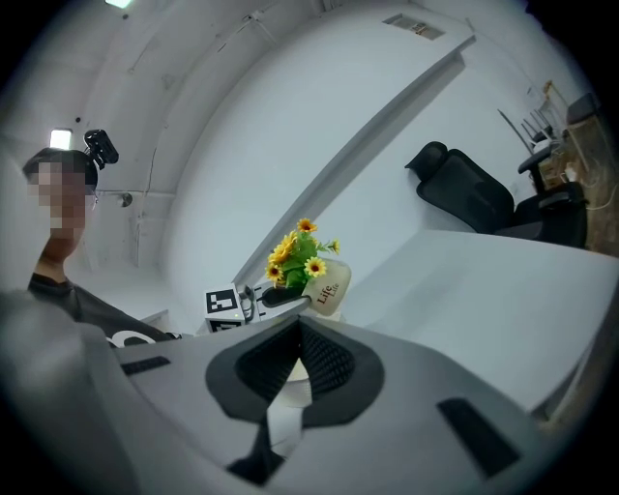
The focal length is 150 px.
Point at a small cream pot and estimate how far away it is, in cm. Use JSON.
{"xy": [331, 282], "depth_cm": 26.0}
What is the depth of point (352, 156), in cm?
85.5
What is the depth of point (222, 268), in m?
1.220
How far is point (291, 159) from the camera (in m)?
0.874
